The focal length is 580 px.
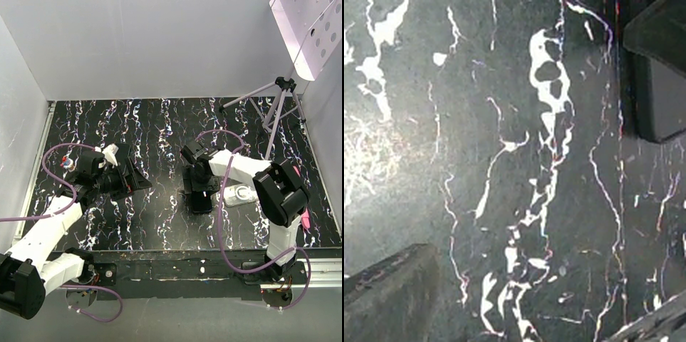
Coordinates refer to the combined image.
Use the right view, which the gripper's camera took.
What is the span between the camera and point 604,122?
13.05 inches

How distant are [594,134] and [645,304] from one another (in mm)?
137

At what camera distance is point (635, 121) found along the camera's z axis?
1.141 ft

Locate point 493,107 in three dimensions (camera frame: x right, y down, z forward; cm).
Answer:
(-1.0, -3.0, 28.5)

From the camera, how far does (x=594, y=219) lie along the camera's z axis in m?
0.342

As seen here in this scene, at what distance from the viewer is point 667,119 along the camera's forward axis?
35.3cm

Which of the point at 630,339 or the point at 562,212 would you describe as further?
the point at 630,339

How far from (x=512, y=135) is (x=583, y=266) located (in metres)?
0.100

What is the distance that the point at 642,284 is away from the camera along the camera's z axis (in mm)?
384

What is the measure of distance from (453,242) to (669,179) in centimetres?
16.5

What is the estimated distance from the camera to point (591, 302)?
0.355 m

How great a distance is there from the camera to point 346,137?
246mm

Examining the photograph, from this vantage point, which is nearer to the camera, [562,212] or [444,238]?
[444,238]

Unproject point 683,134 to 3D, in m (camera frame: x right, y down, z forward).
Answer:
(0.113, -0.025, 0.373)

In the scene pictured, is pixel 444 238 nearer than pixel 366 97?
No

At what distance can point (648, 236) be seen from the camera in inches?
14.86

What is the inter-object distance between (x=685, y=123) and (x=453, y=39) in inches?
6.86
